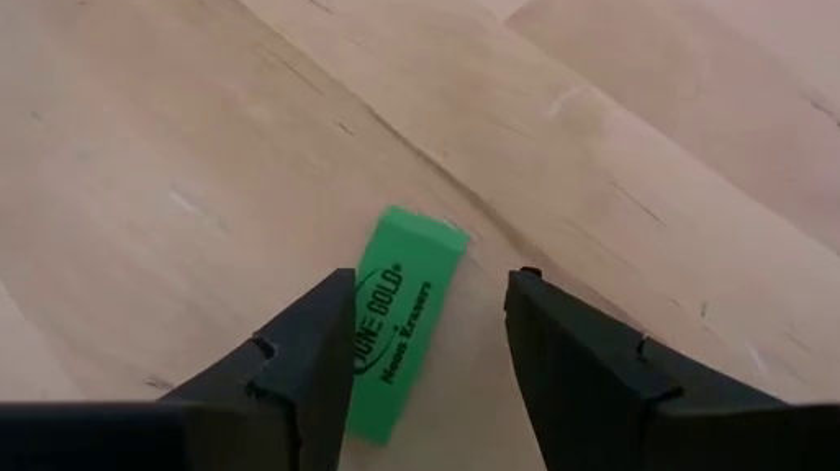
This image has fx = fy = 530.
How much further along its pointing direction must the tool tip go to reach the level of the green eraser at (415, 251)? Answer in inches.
around 0.3 in
